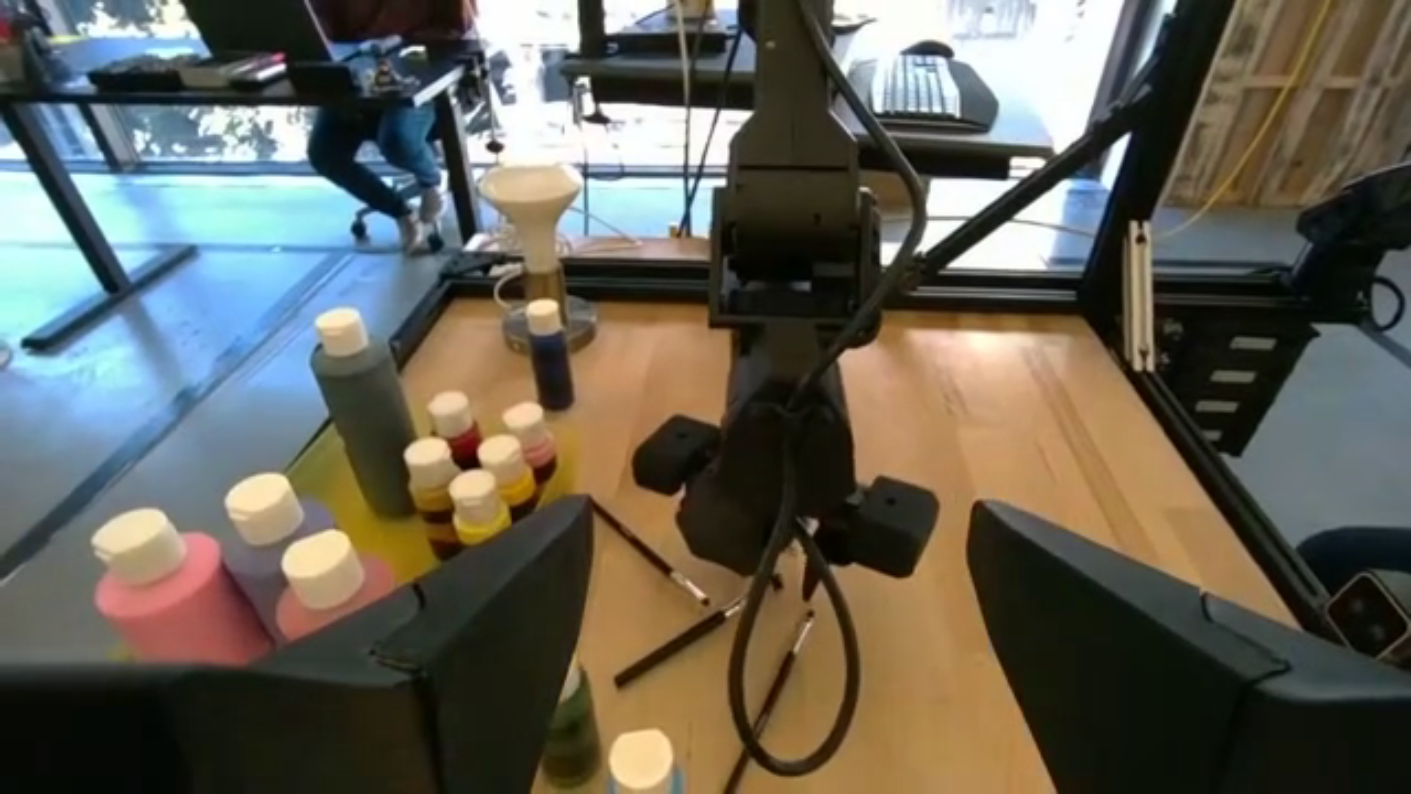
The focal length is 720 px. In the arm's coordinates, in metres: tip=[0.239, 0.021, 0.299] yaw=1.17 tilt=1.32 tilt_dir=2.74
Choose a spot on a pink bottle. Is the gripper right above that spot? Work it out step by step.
Pink bottle: at (168, 598)
Spot straight below the gripper: below the image
Error right in the image ≈ -0.249 m
Error up in the image ≈ 0.127 m
Image right, in the arm's axes = (cos(yaw), sin(yaw)) = (cos(1.17), sin(1.17)) = (0.390, 0.921)
Image up, in the arm's axes = (-sin(yaw), cos(yaw)) = (-0.921, 0.390)
Move = error right × image right + error up × image up = -0.249 × (0.390, 0.921) + 0.127 × (-0.921, 0.390) = (-0.214, -0.180) m
New position = tip + move = (0.239, 0.021) + (-0.214, -0.180) = (0.025, -0.159) m
Length of the move = √((-0.214)² + (-0.180)²) = 0.280 m
Lined up (within 0.02 m)? 0.280 ≥ 0.02, so no
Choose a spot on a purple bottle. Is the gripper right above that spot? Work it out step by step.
Purple bottle: at (276, 517)
Spot straight below the gripper: below the image
Error right in the image ≈ -0.211 m
Error up in the image ≈ 0.159 m
Image right, in the arm's axes = (cos(yaw), sin(yaw)) = (cos(1.17), sin(1.17)) = (0.390, 0.921)
Image up, in the arm's axes = (-sin(yaw), cos(yaw)) = (-0.921, 0.390)
Move = error right × image right + error up × image up = -0.211 × (0.390, 0.921) + 0.159 × (-0.921, 0.390) = (-0.229, -0.132) m
New position = tip + move = (0.239, 0.021) + (-0.229, -0.132) = (0.010, -0.111) m
Length of the move = √((-0.229)² + (-0.132)²) = 0.264 m
Lined up (within 0.02 m)? 0.264 ≥ 0.02, so no
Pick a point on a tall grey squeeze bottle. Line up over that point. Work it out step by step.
Tall grey squeeze bottle: at (356, 367)
Spot straight below the gripper: below the image
Error right in the image ≈ -0.241 m
Error up in the image ≈ 0.312 m
Image right, in the arm's axes = (cos(yaw), sin(yaw)) = (cos(1.17), sin(1.17)) = (0.390, 0.921)
Image up, in the arm's axes = (-sin(yaw), cos(yaw)) = (-0.921, 0.390)
Move = error right × image right + error up × image up = -0.241 × (0.390, 0.921) + 0.312 × (-0.921, 0.390) = (-0.381, -0.100) m
New position = tip + move = (0.239, 0.021) + (-0.381, -0.100) = (-0.142, -0.079) m
Length of the move = √((-0.381)² + (-0.100)²) = 0.394 m
Already lined up (within 0.02 m)? 0.394 ≥ 0.02, so no
